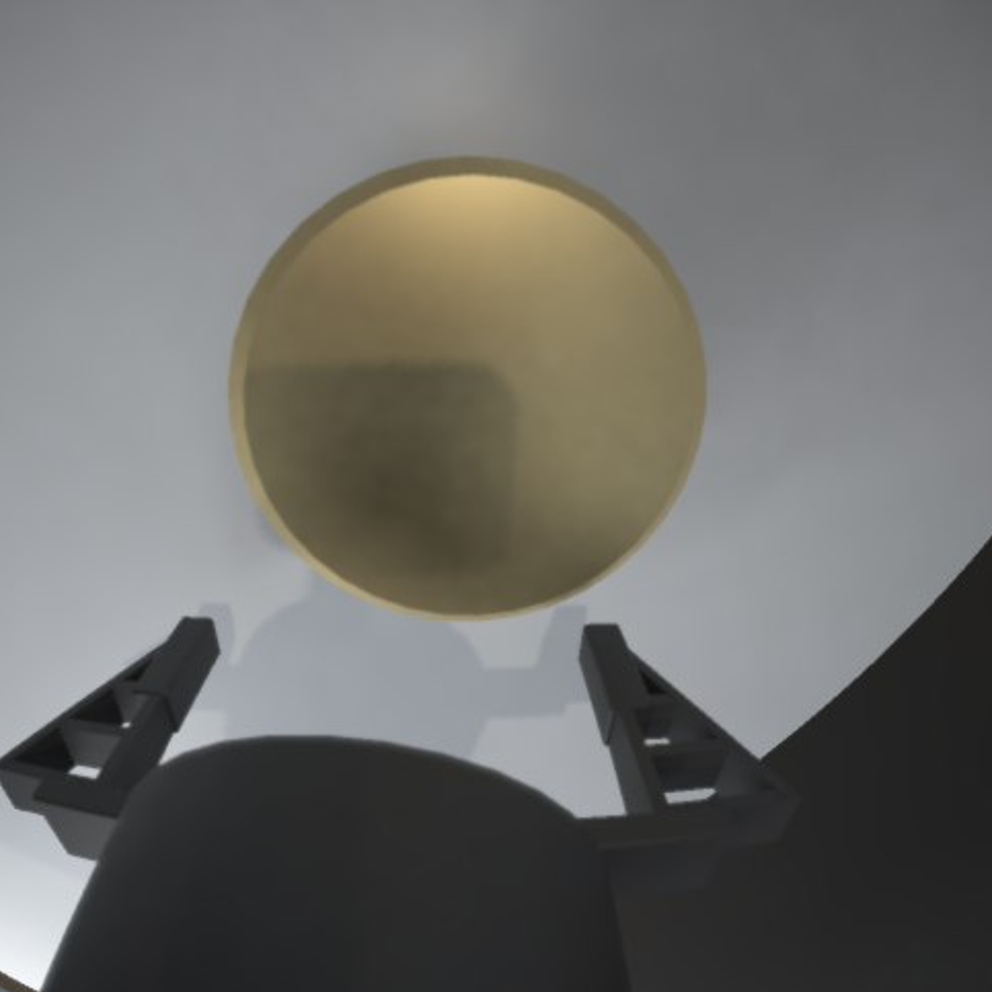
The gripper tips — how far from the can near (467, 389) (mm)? 63 millimeters
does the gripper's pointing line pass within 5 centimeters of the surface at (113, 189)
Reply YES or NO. NO
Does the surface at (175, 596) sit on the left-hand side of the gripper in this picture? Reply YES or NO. YES
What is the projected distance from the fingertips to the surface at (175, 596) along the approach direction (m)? 0.016 meters
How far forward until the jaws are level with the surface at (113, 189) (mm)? 15 millimeters
